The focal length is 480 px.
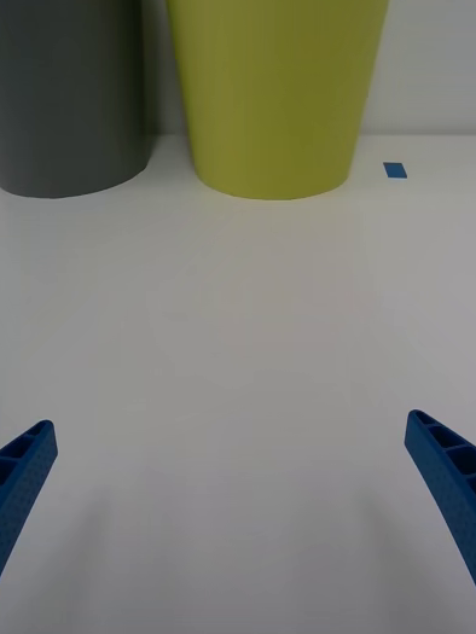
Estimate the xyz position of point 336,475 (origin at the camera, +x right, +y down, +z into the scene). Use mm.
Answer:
(44, 70, 214)

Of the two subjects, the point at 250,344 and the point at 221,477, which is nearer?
the point at 221,477

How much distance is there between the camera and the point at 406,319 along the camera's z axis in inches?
11.56

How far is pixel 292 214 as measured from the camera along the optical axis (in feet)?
1.308

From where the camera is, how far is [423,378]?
0.841 feet

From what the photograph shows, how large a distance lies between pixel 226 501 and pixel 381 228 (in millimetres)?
258

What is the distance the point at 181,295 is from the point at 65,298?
78mm

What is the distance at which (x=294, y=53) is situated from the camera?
0.328 meters

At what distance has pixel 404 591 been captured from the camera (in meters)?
0.178

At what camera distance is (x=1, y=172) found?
0.427m

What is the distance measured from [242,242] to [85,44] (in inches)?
7.71

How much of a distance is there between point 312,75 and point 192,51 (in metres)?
0.095

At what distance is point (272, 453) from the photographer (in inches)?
8.79

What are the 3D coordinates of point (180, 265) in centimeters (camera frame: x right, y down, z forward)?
(-4.2, -3.8, 34.3)

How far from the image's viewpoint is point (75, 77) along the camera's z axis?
365 millimetres

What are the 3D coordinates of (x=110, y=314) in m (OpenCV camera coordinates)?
(-0.081, -0.002, 0.301)

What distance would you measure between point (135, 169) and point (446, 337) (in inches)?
13.00

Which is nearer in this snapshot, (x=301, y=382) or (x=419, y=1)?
(x=301, y=382)

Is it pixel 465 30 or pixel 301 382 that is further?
pixel 465 30

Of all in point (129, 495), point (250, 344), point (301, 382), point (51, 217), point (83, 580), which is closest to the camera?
point (83, 580)

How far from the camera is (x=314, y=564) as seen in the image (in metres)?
0.186

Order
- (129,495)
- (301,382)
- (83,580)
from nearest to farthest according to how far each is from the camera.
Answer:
(83,580), (129,495), (301,382)

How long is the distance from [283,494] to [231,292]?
5.71 inches
